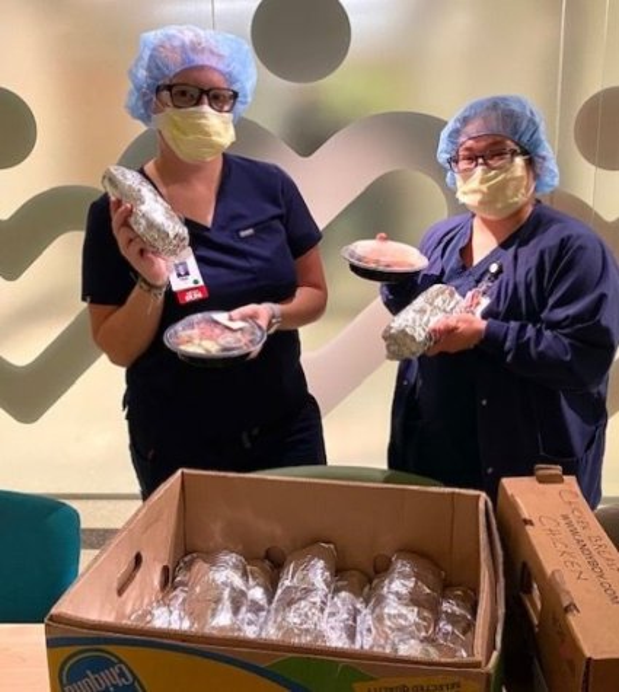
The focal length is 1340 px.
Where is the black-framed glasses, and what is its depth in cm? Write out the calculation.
Location: (197, 95)
Opposite edges: (156, 91), (235, 101)
Apparent span = sqrt((235 - 156)**2 + (101 - 91)**2) = 80 px
Actual span ~ 14.8 cm
Distance = focal length * actual span / apparent span = 1340 * 14.8 / 80 = 247.9 cm
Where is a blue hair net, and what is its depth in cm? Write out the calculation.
Location: (185, 56)
Opposite edges: (128, 72), (252, 57)
Apparent span = sqrt((252 - 128)**2 + (72 - 57)**2) = 125 px
Actual span ~ 23.2 cm
Distance = focal length * actual span / apparent span = 1340 * 23.2 / 125 = 248.7 cm
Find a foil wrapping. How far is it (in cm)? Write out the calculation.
Location: (302, 596)
Opposite edges: (287, 641), (321, 544)
Apparent span = sqrt((321 - 287)**2 + (641 - 544)**2) = 103 px
Actual span ~ 14.0 cm
Distance = focal length * actual span / apparent span = 1340 * 14.0 / 103 = 182.1 cm
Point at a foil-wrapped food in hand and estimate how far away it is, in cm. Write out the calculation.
Location: (147, 211)
Opposite edges: (109, 166), (181, 251)
Apparent span = sqrt((181 - 109)**2 + (251 - 166)**2) = 111 px
Actual span ~ 19.1 cm
Distance = focal length * actual span / apparent span = 1340 * 19.1 / 111 = 230.6 cm
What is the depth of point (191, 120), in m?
2.45
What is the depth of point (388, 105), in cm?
331.9
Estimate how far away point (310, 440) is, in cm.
259.2
